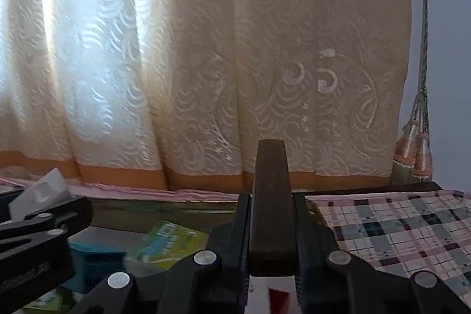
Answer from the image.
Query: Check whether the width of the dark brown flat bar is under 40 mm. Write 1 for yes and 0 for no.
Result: 1
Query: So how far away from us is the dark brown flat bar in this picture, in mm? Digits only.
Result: 123
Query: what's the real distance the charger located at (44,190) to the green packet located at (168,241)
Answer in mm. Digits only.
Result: 105
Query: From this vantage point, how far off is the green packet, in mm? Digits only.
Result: 202
